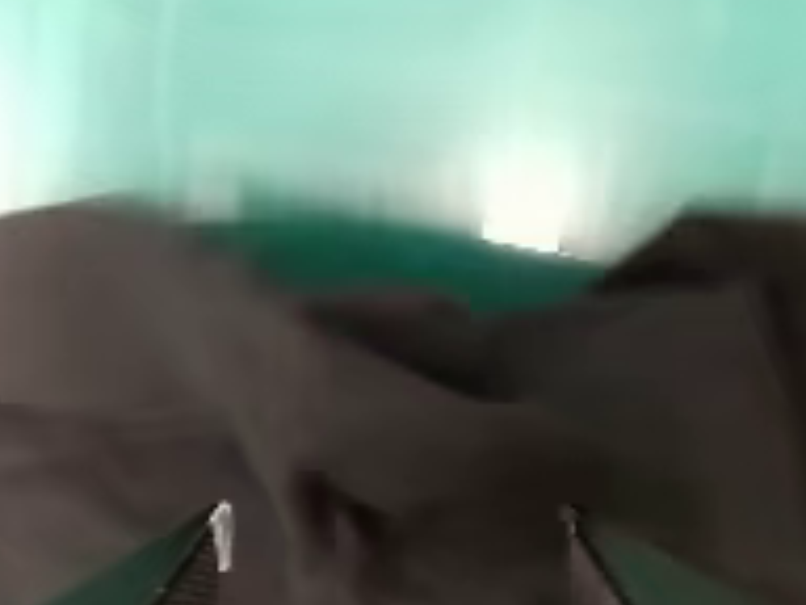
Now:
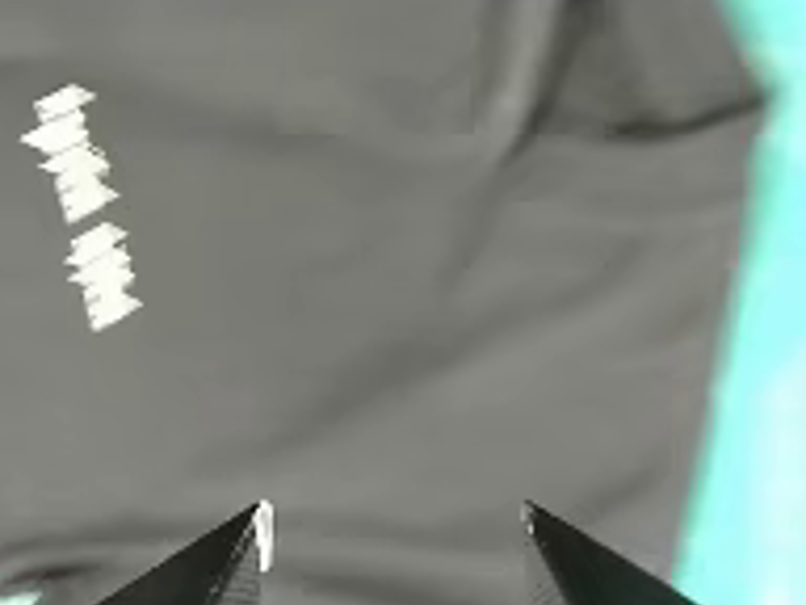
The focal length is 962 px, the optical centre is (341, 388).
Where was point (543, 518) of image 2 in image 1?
on the gripper
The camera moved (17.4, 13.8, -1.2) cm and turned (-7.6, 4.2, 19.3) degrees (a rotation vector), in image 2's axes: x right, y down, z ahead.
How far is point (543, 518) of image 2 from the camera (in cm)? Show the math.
Match in image 1: it moves with the camera, so can't triangulate
Depth by eye ≈ 15.6 cm
